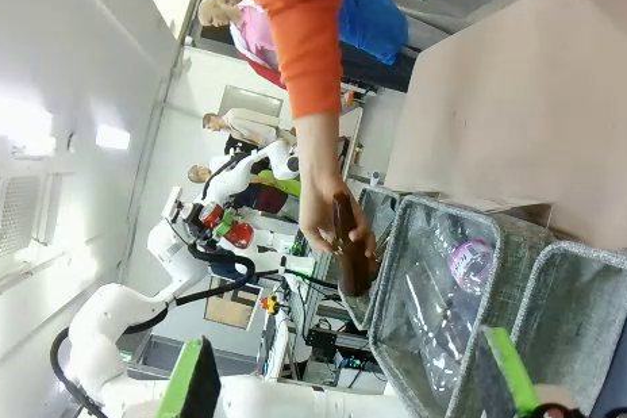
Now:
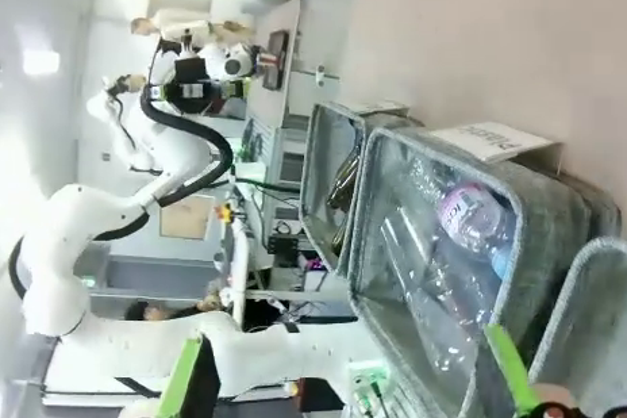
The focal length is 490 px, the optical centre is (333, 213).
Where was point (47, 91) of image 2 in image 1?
[115, 166]
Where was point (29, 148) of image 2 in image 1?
[89, 216]
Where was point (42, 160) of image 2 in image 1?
[99, 231]
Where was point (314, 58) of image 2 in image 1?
[370, 167]
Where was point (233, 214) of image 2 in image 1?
[277, 306]
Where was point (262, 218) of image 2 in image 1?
[305, 310]
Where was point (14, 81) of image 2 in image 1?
[84, 150]
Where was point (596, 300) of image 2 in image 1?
[559, 308]
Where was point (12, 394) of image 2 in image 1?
out of view
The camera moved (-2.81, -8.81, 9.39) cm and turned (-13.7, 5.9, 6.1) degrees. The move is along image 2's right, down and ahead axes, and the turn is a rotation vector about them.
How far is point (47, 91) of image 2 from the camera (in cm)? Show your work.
In image 1: (115, 166)
Lens distortion: too large to triangulate
Estimated depth ≈ 393.2 cm
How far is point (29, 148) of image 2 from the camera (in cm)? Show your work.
In image 1: (89, 216)
Lens distortion: too large to triangulate
Estimated depth ≈ 357.6 cm
